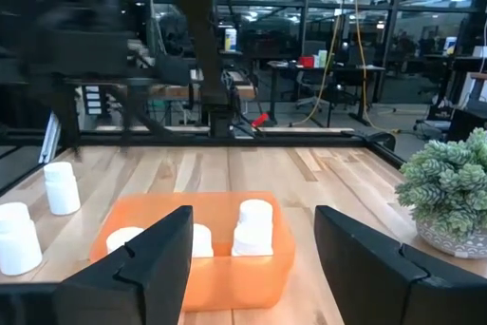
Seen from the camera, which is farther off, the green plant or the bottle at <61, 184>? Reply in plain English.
Probably the bottle.

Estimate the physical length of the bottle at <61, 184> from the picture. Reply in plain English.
Approximately 3.1in.

